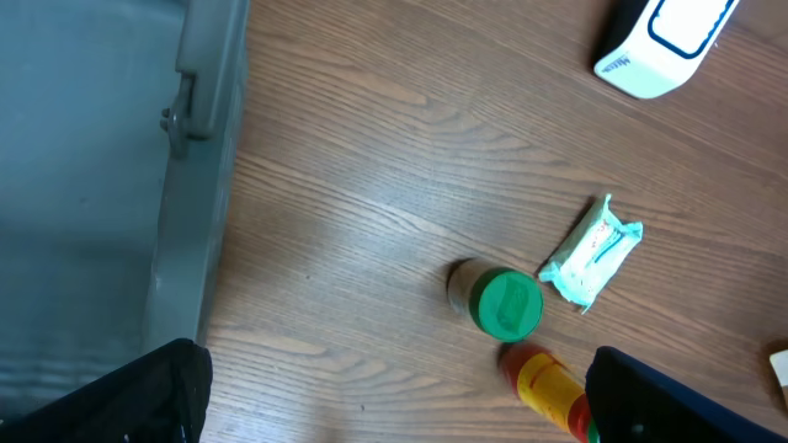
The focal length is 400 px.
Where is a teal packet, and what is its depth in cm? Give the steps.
Position in the image: (584, 263)
Edge pixels: (561, 293), (618, 219)
Span in the image = √((618 - 561)² + (293 - 219)²) = 93 px
Real span ≈ 10.4 cm
Depth = focal length × real span / span in the image = 400 × 10.4 / 93 = 44.7 cm
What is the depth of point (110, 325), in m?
0.365
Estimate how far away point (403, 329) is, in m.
0.433
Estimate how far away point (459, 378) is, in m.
0.450
